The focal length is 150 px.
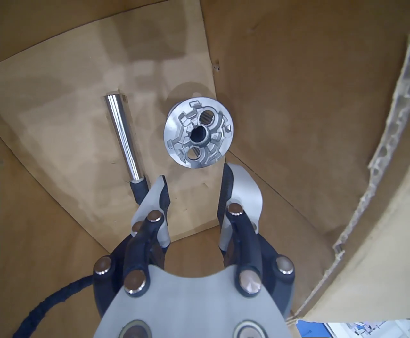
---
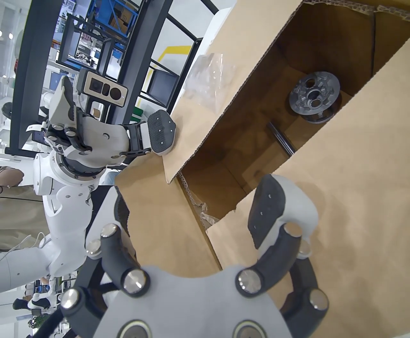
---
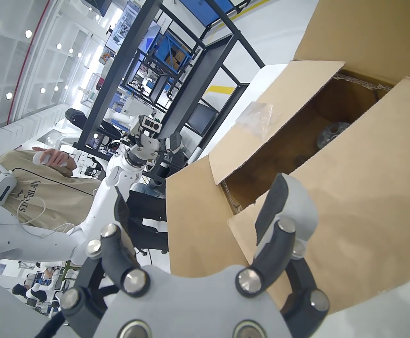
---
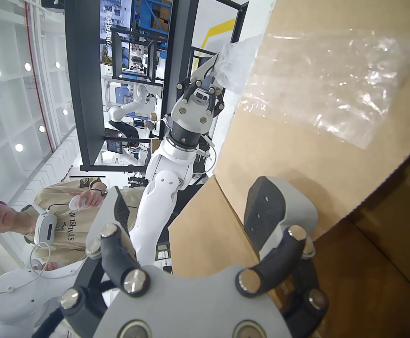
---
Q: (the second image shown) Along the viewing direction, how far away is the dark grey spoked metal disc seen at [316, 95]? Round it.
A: 8 inches
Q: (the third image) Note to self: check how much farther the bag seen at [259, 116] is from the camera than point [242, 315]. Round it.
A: 8 inches
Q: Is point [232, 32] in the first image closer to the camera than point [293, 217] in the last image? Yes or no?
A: No
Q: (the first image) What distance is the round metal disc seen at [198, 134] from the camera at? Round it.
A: 5 inches
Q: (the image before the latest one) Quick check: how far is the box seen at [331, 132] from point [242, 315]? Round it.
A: 13 inches
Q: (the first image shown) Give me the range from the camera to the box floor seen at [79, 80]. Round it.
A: 5 inches
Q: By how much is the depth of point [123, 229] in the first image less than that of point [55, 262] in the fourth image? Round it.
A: 13 inches
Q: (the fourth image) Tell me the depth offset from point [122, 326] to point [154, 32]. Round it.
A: 81 inches
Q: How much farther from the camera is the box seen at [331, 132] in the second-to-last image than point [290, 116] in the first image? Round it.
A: 7 inches
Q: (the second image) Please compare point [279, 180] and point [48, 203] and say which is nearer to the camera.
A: Point [279, 180]
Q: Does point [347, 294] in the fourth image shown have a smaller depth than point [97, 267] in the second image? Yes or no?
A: No
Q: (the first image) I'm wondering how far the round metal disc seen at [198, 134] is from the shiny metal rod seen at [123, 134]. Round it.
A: 3 inches
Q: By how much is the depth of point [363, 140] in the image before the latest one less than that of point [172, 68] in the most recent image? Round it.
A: 21 inches
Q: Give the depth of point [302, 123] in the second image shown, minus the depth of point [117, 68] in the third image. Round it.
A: -12 inches
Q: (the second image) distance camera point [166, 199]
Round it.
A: 8 inches
